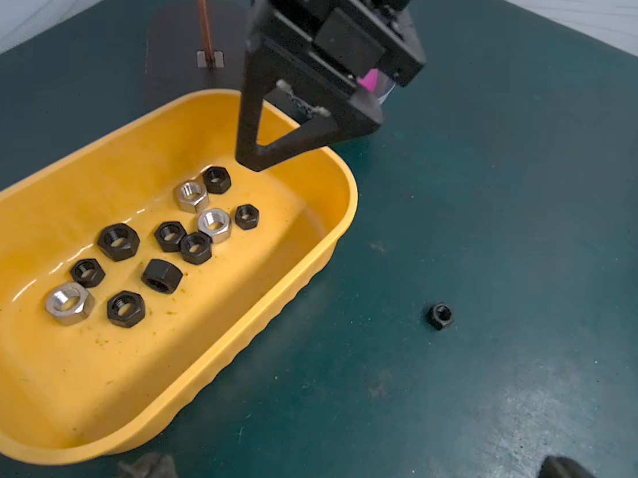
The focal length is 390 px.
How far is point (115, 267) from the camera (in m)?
0.283
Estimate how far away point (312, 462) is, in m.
0.243
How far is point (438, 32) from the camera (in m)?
0.521
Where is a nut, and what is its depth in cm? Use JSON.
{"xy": [70, 304], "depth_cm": 26.3}
